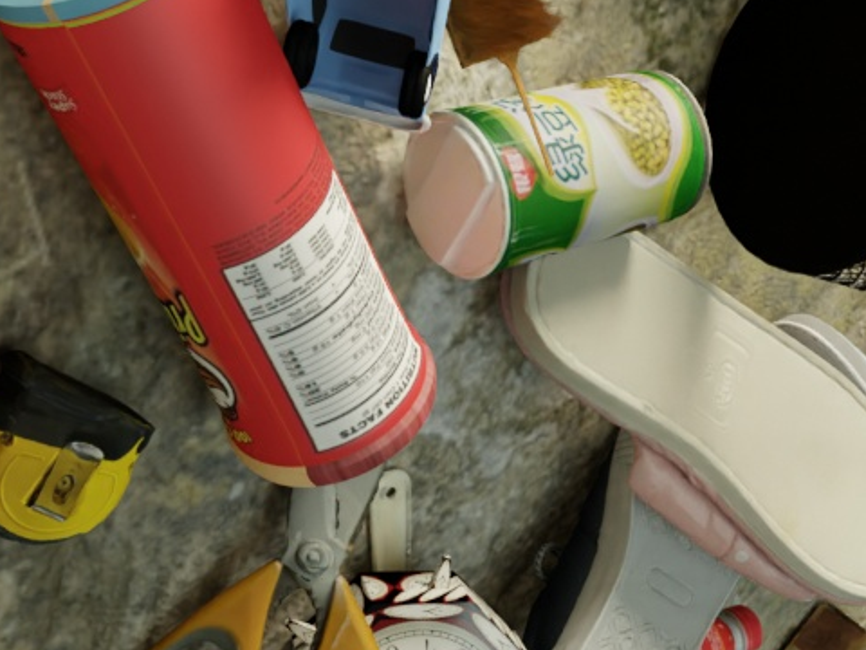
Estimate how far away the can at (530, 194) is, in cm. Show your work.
Edges: (405, 208), (710, 138)
Actual size ≈ 13.1 cm
Size in the image = √((710 - 405)² + (208 - 138)²) = 313 px
Focal length ≈ 1660 px
Depth = focal length · actual size / size in the image = 1660 · 13.1 / 313 = 69.5 cm
